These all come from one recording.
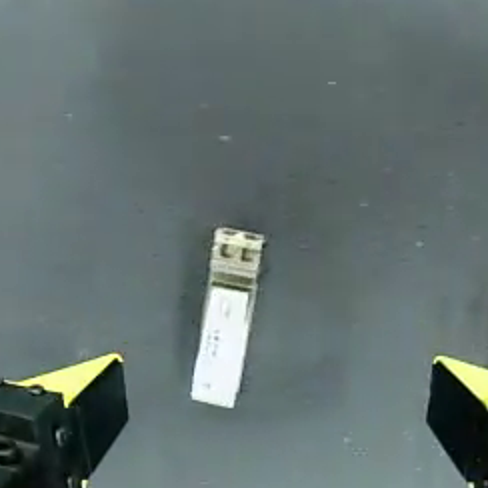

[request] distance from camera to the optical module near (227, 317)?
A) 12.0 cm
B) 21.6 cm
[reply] A)
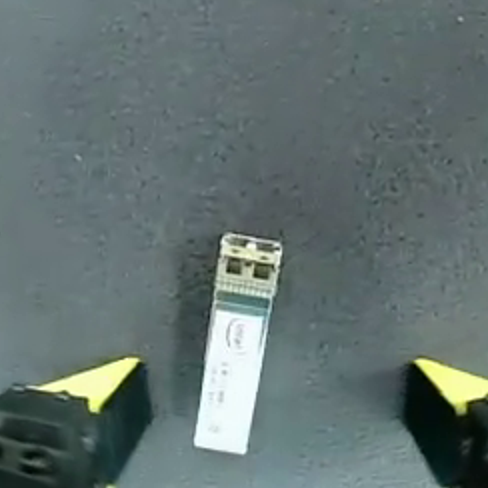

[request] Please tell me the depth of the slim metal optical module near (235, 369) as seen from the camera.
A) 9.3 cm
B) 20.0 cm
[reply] A)
